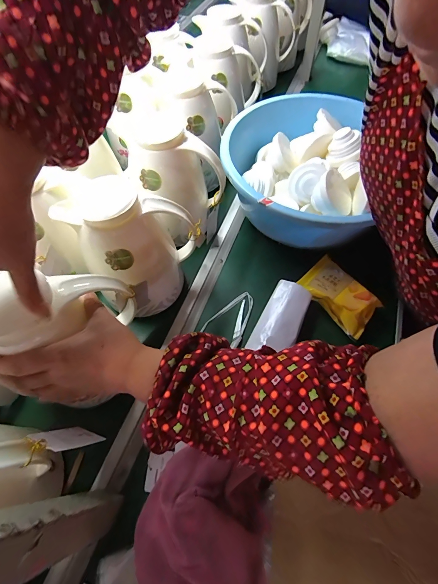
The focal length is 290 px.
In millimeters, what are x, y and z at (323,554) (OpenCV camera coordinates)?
(124, 310, 344)

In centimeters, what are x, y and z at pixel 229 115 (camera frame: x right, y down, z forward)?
(2.4, -41.4, 68.4)

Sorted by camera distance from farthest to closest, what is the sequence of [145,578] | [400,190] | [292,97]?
[292,97] → [145,578] → [400,190]

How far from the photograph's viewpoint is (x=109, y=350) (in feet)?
1.03

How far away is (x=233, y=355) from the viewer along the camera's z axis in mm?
280

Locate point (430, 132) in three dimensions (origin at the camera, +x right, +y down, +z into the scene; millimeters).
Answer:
(164, -124, 226)

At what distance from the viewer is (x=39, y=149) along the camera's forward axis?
0.23m

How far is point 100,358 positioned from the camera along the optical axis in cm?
31.0

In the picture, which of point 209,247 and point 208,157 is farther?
point 209,247

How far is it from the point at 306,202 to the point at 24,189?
0.48 metres

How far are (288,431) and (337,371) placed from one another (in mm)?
62

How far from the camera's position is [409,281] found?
0.29m

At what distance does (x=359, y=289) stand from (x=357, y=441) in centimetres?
34.6

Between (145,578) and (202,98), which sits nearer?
(145,578)

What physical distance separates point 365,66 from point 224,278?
3.367 ft

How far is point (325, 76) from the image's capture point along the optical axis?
41.29 inches

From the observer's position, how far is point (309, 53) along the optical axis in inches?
35.70

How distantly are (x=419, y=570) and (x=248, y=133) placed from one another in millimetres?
755

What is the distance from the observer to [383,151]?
28.3 cm

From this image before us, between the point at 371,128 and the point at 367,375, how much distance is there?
251 millimetres

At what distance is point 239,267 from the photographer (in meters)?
0.59

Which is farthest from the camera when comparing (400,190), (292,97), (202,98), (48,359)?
(292,97)

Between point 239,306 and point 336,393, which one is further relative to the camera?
point 239,306
